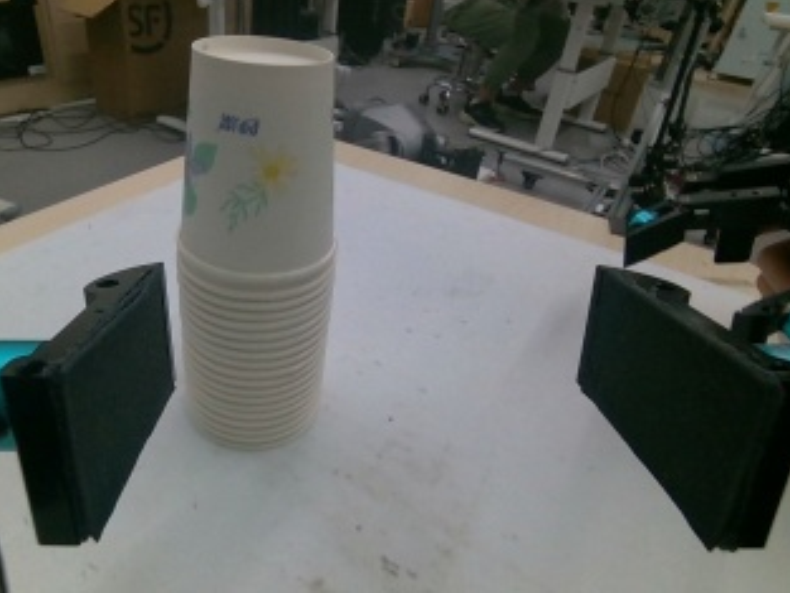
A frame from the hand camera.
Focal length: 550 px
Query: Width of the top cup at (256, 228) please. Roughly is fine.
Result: 5 centimetres
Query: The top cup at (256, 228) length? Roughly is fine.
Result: 9 centimetres
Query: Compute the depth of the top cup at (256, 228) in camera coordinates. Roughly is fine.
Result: 21 centimetres
